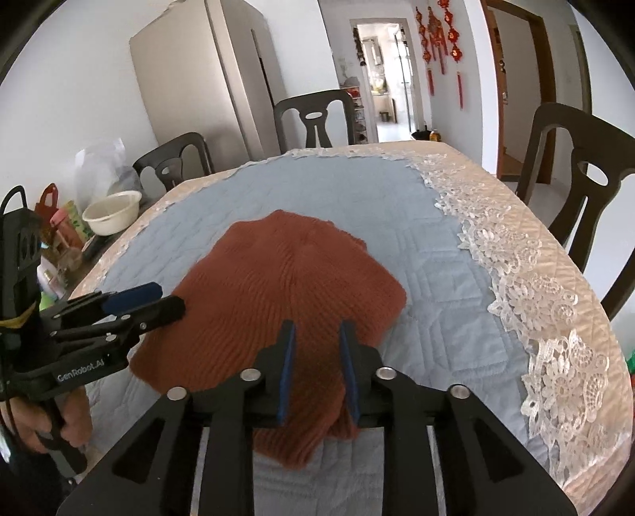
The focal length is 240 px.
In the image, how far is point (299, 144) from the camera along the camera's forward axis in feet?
3.958

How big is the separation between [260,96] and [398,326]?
4.548 feet

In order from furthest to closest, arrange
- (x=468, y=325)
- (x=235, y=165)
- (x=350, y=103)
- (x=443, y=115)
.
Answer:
(x=443, y=115)
(x=235, y=165)
(x=350, y=103)
(x=468, y=325)

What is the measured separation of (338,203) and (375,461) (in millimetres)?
296

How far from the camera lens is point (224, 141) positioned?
1.071 metres

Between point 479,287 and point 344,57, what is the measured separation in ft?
11.103

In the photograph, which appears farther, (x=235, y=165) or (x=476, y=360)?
(x=235, y=165)

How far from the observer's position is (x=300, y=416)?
3.97 inches

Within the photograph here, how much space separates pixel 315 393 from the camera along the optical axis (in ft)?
0.353

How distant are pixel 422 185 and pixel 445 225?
0.111 metres

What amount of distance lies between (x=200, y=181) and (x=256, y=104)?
70.7 centimetres

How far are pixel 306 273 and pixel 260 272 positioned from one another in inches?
1.47

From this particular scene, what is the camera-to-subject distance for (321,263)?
178 mm

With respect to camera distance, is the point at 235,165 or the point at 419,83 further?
the point at 419,83

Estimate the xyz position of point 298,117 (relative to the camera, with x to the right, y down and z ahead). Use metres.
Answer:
(-0.085, -0.773, 1.100)

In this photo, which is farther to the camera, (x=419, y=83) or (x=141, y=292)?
(x=419, y=83)

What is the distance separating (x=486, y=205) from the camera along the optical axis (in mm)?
261

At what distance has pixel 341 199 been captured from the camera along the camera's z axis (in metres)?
0.334

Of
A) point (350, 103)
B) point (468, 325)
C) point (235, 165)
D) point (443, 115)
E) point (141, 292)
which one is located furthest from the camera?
point (443, 115)

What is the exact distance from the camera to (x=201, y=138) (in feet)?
2.561

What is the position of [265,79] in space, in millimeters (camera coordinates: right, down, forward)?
(-303, -1146, 1159)

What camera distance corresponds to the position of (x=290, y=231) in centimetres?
22.1

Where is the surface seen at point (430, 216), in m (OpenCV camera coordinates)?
(0.136, -0.059, 0.260)
